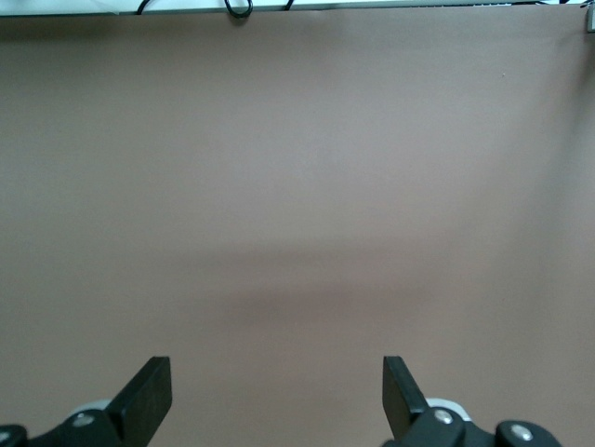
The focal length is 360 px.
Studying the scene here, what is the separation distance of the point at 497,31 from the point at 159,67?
53.1cm

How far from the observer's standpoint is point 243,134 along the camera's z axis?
56.6 centimetres

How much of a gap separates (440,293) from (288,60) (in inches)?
17.50

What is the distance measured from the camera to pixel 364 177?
0.573m

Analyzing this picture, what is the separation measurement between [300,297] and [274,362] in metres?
0.118

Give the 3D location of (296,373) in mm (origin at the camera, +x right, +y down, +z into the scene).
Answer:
(-7, 243, 597)

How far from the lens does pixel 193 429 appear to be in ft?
1.979

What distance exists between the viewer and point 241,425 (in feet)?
1.979

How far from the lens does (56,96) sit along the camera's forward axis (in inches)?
22.03

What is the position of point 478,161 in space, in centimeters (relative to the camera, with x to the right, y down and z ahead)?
(28.4, -10.5, 57.2)

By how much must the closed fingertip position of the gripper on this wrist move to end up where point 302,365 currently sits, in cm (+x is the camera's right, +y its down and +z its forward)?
(1.4, 16.6, 43.2)

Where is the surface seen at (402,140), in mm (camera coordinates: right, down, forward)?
(161, -138, 569)

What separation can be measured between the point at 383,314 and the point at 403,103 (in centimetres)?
33.8

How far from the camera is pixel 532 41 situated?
559mm

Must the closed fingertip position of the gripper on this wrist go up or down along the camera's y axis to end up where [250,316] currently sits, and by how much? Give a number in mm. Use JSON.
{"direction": "down", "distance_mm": 82}

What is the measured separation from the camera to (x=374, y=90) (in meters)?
0.563

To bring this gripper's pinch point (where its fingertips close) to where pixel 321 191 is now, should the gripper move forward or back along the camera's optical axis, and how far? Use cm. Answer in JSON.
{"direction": "forward", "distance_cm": 41.0}

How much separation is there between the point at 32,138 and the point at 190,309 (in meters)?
0.368

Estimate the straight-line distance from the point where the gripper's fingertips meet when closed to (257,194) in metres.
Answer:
0.429

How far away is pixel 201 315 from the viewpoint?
588mm

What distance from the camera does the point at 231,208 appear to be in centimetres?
57.5

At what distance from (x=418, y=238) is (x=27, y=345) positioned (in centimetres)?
66.6

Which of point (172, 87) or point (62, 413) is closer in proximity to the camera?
point (172, 87)
